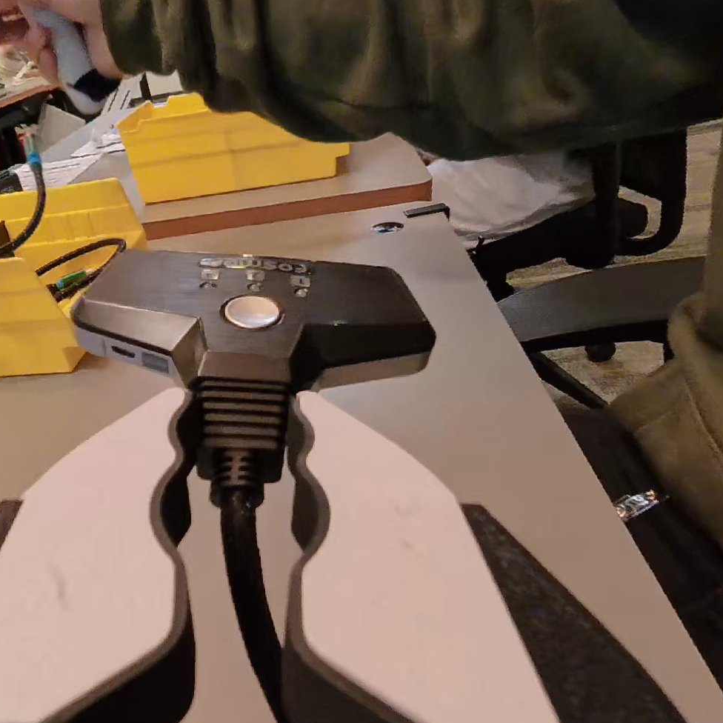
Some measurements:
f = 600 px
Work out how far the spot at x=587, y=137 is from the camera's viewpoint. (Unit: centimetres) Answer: approx. 46.9 centimetres
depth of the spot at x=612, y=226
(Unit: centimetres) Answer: approx. 122.8 centimetres
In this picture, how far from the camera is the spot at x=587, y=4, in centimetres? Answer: approx. 40.1 centimetres
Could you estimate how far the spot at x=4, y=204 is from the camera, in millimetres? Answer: approx. 586 millimetres
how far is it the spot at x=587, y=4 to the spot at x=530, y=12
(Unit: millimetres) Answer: approx. 33 millimetres
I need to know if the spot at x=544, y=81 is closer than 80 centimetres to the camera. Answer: yep
